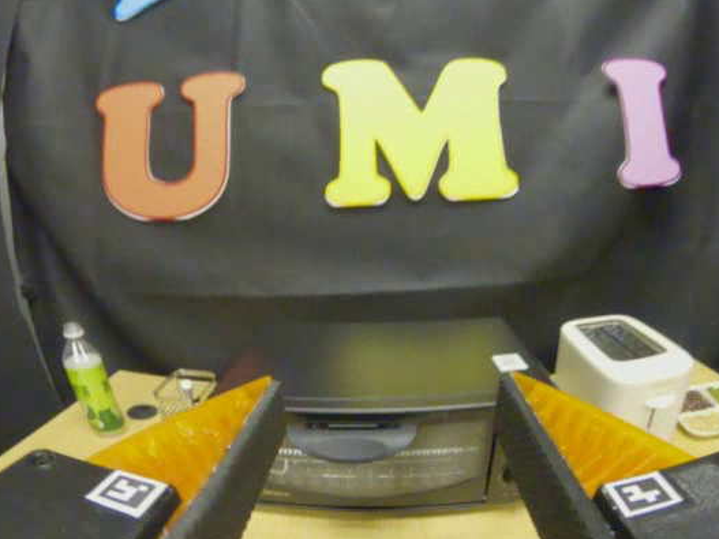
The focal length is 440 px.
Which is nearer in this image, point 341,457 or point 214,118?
point 341,457

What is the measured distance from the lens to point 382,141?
0.730 metres

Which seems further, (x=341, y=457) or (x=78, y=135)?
(x=78, y=135)

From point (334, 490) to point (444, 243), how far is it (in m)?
0.499

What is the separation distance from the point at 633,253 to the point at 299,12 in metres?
0.857

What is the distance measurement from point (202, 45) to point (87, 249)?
0.505 meters

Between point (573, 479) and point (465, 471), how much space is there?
35.2 centimetres

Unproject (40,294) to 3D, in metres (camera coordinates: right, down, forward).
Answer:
(-0.698, 0.093, 0.766)

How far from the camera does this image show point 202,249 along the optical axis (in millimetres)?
749

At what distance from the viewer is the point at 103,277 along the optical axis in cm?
75.5

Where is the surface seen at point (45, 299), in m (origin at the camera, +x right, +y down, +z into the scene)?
(-0.684, 0.105, 0.771)

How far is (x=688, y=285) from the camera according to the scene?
0.762m

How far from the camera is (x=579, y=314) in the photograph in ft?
2.531

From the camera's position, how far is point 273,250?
2.465 feet

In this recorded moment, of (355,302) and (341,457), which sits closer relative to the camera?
(341,457)

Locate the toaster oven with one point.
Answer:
(385,425)

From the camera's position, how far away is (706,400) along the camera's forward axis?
0.482m

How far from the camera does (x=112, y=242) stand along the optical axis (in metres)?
0.744
